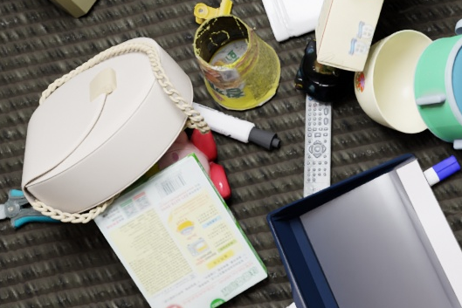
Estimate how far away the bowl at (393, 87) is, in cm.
94.3
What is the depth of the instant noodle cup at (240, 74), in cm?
96.9
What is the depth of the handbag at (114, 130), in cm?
93.4
